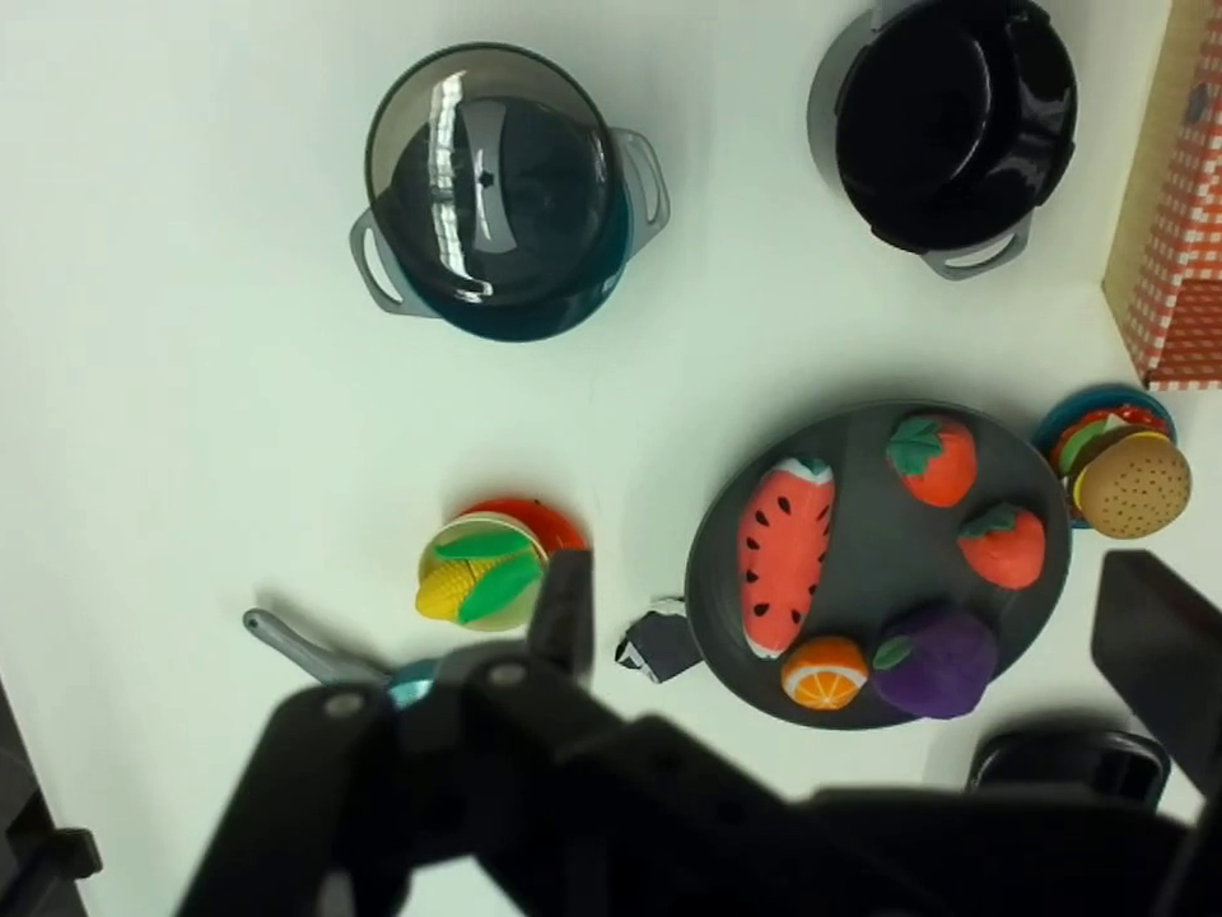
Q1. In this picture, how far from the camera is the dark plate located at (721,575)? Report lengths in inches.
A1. ~23.8 in.

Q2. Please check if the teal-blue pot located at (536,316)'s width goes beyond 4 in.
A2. Yep.

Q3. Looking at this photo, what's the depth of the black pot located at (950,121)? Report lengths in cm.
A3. ~49.9 cm.

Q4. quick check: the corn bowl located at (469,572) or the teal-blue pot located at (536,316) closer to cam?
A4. The teal-blue pot.

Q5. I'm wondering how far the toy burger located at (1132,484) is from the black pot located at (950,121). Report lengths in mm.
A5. ~235 mm.

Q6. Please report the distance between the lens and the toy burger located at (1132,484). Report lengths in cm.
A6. ~54.7 cm.

